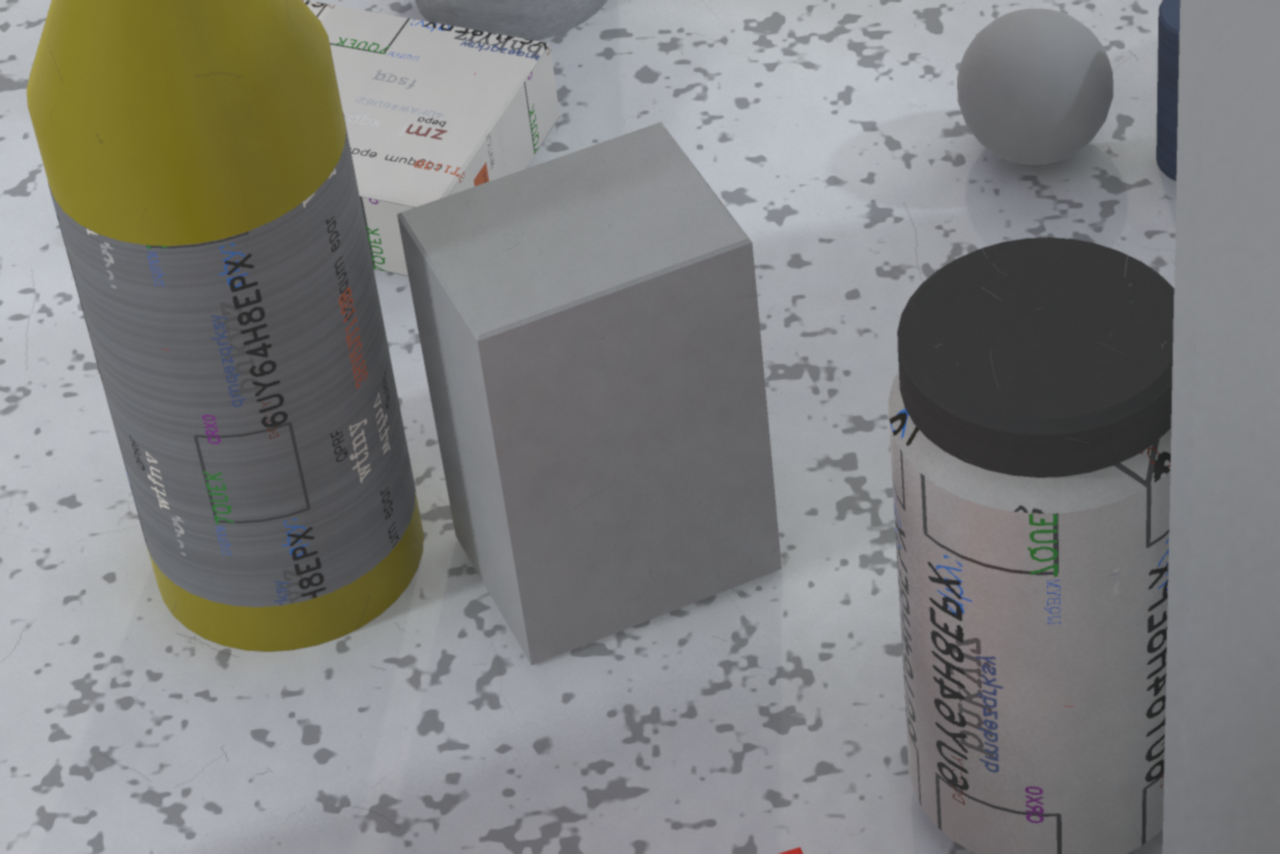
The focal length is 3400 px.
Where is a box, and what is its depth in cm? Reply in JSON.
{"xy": [596, 388], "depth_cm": 72.0}
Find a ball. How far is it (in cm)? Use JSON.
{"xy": [1035, 86], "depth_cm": 84.9}
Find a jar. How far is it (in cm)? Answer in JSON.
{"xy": [1035, 545], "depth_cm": 63.7}
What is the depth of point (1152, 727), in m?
0.682
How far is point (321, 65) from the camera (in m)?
0.695
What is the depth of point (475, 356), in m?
0.704
